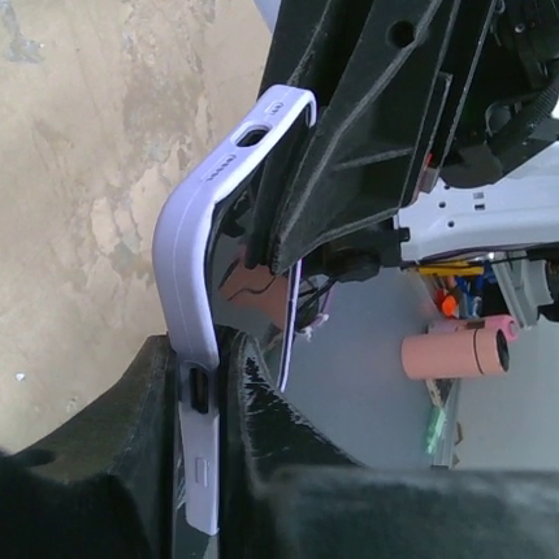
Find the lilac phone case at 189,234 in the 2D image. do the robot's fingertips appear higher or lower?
lower

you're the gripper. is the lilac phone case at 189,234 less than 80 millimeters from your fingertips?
yes

